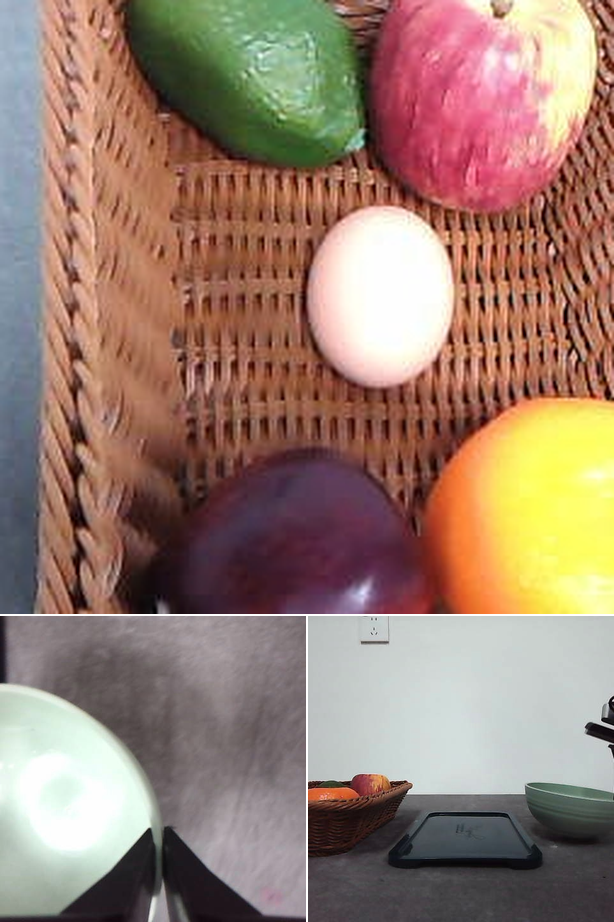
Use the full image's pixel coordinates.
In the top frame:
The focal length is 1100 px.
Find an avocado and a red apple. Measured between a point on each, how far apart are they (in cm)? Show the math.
Avocado: at (243, 44), depth ≈ 32.3 cm
Red apple: at (479, 78), depth ≈ 31.9 cm
Gap across the image ≈ 7.0 cm
Depth gap = 32.3 − 31.9 = 0.4 cm
Total distance = √(gap across the image² + depth gap²) = √(7.0² + 0.4²) = 7.0 cm
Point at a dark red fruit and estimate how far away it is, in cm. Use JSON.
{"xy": [302, 583], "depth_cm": 24.3}
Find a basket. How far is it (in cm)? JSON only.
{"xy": [113, 304], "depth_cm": 28.4}
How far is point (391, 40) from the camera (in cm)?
33.3
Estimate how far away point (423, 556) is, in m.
0.266
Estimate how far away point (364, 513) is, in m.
0.255
